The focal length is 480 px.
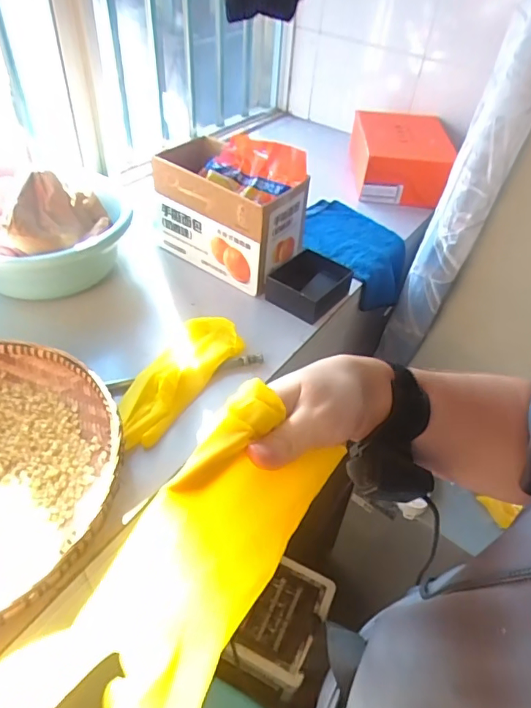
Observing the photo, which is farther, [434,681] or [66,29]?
[66,29]

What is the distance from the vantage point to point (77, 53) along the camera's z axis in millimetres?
1130

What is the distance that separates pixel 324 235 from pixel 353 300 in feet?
0.664

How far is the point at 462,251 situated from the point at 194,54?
1630 millimetres

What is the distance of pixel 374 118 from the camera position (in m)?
1.379

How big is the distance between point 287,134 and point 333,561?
141.9cm

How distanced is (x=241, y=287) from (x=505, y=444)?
63.7 centimetres

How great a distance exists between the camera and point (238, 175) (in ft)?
3.079

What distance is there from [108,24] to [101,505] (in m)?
1.227

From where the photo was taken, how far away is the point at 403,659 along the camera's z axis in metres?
0.311

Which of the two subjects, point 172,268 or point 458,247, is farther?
point 172,268

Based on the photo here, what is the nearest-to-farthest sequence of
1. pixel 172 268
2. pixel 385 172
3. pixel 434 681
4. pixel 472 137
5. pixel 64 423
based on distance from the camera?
pixel 434 681
pixel 64 423
pixel 472 137
pixel 172 268
pixel 385 172

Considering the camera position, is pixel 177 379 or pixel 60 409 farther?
pixel 177 379

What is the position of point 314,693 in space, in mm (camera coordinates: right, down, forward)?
(99, 693, 986)

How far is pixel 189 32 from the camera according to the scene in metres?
1.884

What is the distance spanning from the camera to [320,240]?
1085mm

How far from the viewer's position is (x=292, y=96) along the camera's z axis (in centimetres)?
223.6

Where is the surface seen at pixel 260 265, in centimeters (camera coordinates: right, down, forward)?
(-0.9, -16.5, 90.2)

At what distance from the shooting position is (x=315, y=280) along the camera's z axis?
35.54 inches

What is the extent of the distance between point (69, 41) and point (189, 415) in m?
0.948

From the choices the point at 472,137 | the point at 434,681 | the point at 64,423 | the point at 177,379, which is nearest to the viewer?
the point at 434,681

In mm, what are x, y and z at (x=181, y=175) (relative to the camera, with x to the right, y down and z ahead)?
(-151, -322, 871)

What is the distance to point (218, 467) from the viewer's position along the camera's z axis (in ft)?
0.794
